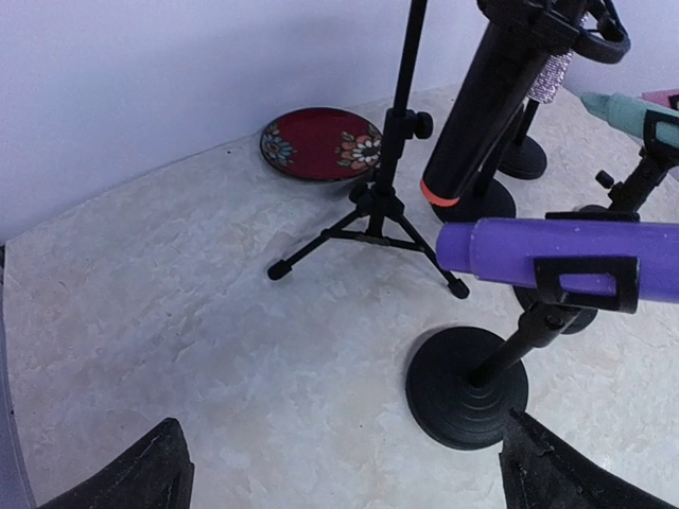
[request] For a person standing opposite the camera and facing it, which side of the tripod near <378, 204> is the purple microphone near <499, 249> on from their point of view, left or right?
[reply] left
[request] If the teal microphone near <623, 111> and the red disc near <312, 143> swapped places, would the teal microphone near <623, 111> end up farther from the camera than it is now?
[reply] yes
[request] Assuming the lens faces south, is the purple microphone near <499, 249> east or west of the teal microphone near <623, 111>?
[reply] east
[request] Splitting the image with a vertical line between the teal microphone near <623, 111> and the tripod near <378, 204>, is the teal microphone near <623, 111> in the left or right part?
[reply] right
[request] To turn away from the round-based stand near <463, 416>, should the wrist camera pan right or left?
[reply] left
